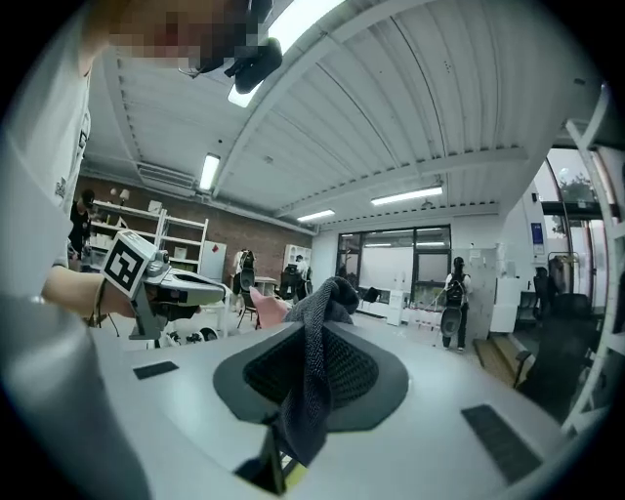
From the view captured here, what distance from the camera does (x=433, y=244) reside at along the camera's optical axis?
3227 mm

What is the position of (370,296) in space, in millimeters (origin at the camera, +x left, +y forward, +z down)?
(-1661, 4035, 1347)

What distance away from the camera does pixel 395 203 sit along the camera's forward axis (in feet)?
10.490

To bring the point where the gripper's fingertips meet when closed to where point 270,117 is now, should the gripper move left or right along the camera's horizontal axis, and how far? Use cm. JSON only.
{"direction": "left", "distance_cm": 51.3}

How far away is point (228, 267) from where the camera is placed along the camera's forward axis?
3.858m

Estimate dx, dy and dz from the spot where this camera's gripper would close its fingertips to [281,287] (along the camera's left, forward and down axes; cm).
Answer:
(79.5, 356.5, 90.8)

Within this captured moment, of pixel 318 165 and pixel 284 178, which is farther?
pixel 284 178

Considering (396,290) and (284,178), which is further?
(396,290)

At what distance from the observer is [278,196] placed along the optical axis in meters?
3.606

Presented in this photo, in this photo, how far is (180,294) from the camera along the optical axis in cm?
16.7

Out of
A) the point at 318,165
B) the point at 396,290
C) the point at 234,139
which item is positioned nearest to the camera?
the point at 234,139

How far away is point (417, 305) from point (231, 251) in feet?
17.408

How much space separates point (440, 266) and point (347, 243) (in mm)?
2945

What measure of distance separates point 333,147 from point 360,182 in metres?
0.869

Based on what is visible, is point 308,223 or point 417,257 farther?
point 308,223

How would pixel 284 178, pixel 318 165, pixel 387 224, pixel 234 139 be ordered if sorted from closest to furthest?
pixel 234 139
pixel 318 165
pixel 284 178
pixel 387 224

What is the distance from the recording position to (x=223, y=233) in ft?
12.453

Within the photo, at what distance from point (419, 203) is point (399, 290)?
2.119 m

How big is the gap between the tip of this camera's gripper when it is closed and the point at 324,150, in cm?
236.6

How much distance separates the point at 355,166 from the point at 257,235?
11.421 ft

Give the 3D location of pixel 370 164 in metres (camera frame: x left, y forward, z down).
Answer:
(-0.906, 2.069, -1.351)

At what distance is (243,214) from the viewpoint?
396.2 cm

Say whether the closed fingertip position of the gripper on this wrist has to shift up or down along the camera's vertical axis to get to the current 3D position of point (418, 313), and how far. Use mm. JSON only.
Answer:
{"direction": "down", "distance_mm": 1446}

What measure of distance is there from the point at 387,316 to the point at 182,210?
5903mm

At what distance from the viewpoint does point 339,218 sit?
4.747 meters

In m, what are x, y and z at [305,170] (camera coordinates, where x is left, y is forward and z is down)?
(0.144, 2.466, -1.425)

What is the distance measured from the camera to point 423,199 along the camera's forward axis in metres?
2.739
